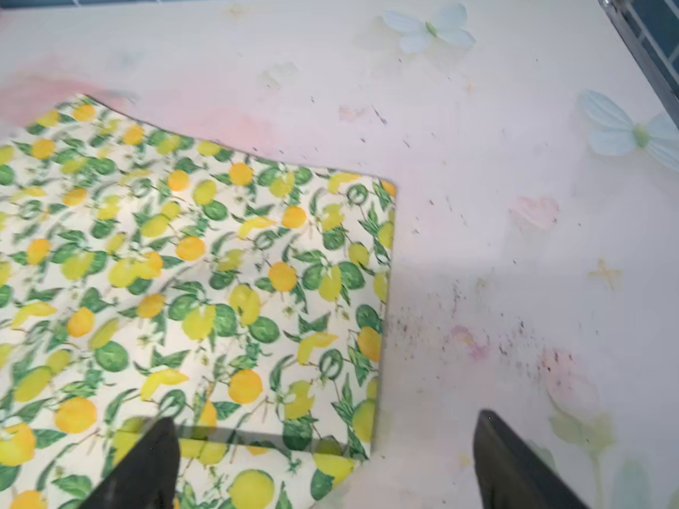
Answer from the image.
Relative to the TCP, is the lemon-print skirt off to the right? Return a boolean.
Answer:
false
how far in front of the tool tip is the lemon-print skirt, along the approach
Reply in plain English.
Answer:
For the fingertips to be even with the lemon-print skirt, the arm must advance 8.0 in.
